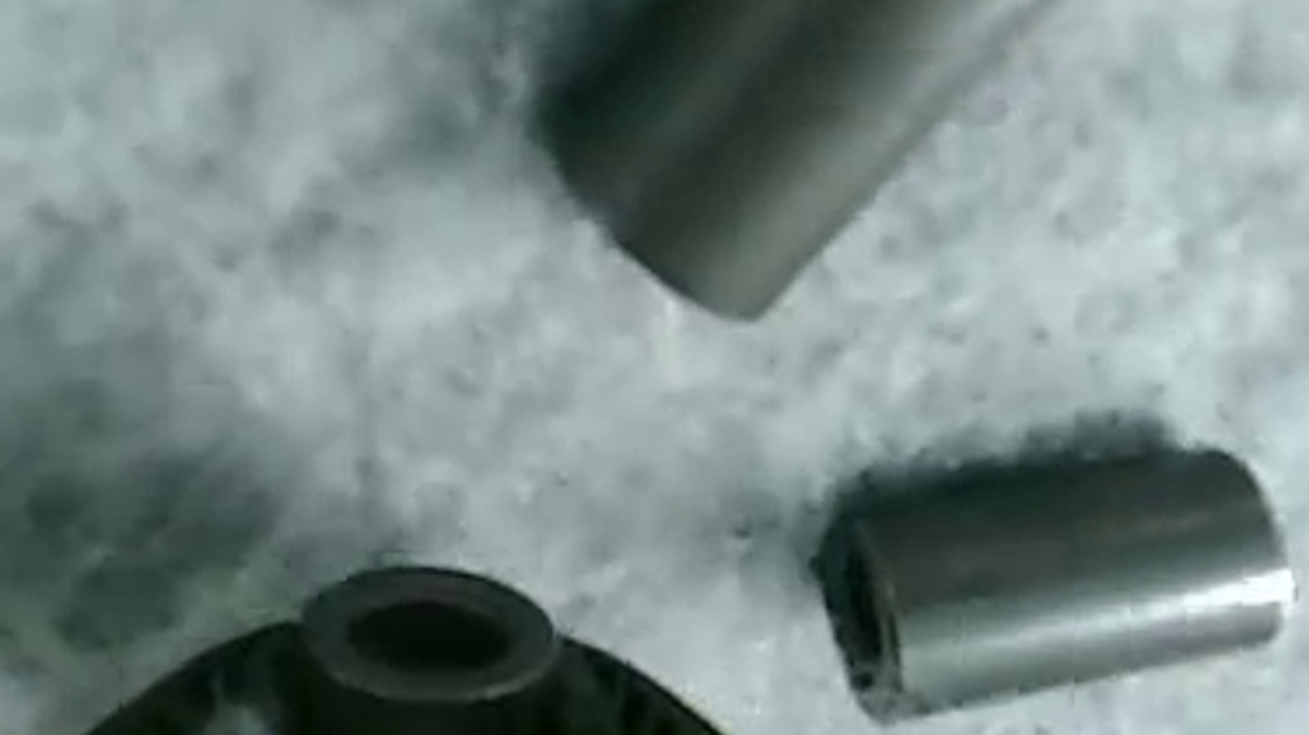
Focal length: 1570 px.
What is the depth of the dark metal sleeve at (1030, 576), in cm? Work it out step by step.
Physical span ~ 3.6 cm
Opposite edges: (833, 616), (1276, 528)
Apparent span = sqrt((1276 - 833)**2 + (616 - 528)**2) = 452 px
Depth = focal length * physical span / apparent span = 1570 * 3.6 / 452 = 12.5 cm
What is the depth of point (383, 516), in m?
0.125
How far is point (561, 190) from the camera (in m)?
0.110
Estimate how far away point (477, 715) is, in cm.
10.2
